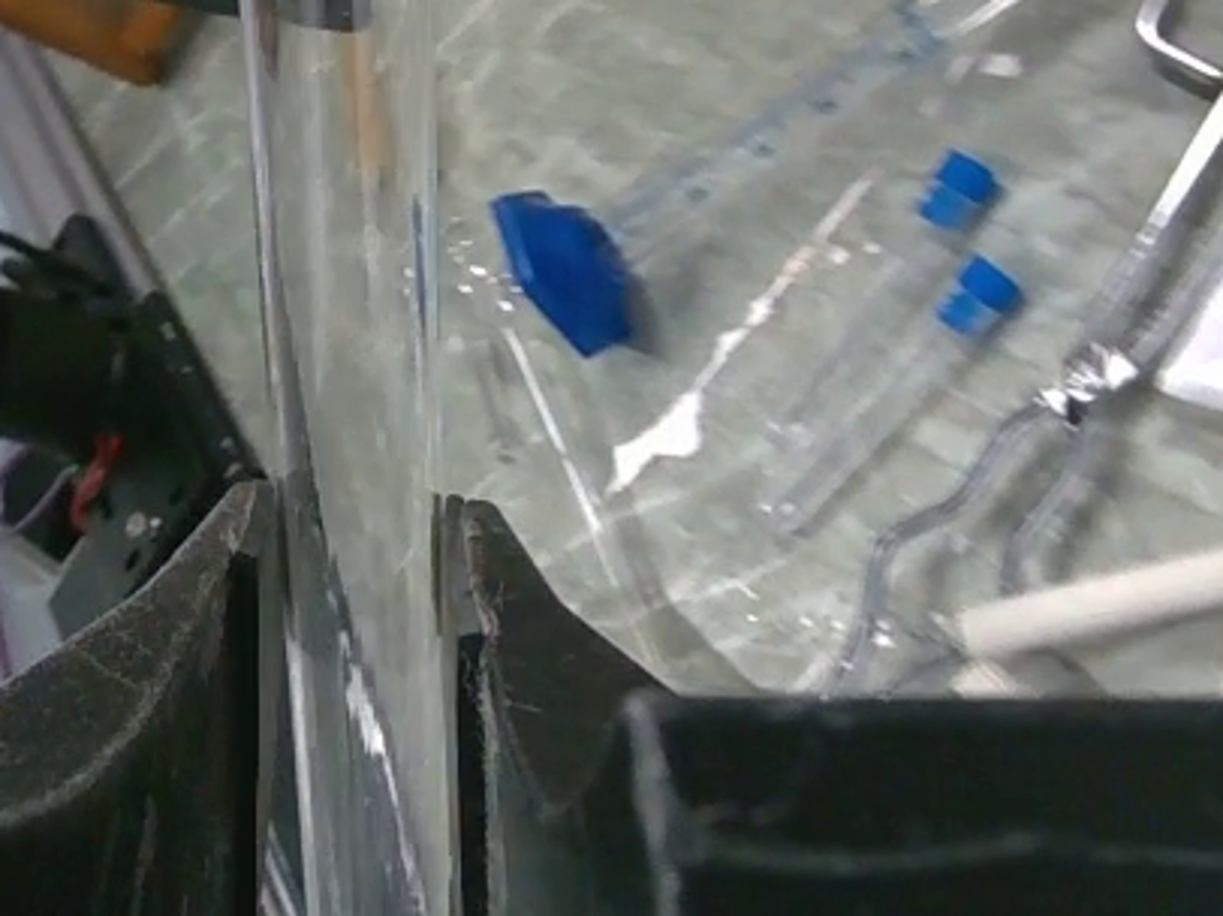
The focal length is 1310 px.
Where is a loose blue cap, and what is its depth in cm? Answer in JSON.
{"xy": [567, 272], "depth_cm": 35.5}
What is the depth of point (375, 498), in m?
0.137
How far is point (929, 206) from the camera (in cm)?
31.8
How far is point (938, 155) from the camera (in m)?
0.328
